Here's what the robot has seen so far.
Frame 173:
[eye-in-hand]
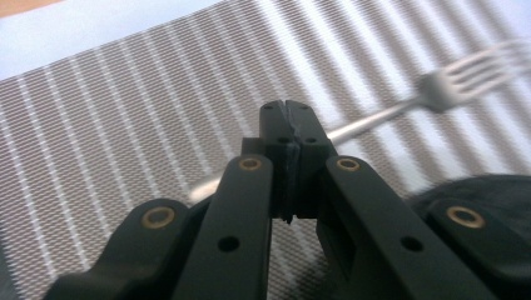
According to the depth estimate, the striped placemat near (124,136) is 126 millimeters from the camera.
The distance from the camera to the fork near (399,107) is 145 millimeters.
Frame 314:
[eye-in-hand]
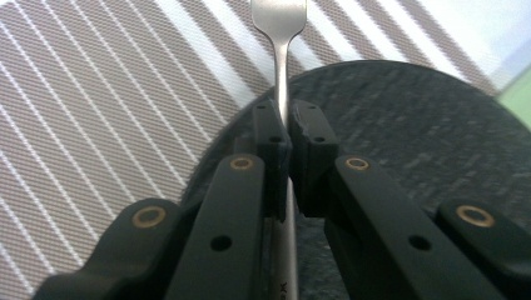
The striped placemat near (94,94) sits 145 millimeters from the camera.
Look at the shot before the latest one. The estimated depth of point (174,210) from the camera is 65 millimeters.
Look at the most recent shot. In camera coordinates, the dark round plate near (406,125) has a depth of 143 millimeters.
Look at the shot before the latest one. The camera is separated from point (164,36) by 140 millimeters.
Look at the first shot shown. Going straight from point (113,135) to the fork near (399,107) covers 145 millimeters.
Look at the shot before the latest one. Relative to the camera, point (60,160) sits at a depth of 121 millimeters.
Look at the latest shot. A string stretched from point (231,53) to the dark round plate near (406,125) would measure 104 millimeters.
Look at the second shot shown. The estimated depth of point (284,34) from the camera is 128 millimeters.
